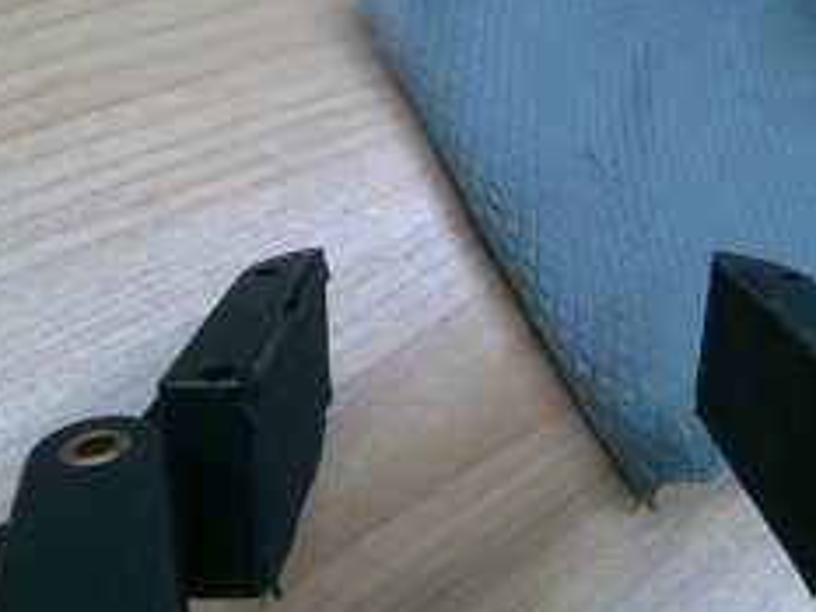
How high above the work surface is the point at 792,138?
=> Around 0 mm
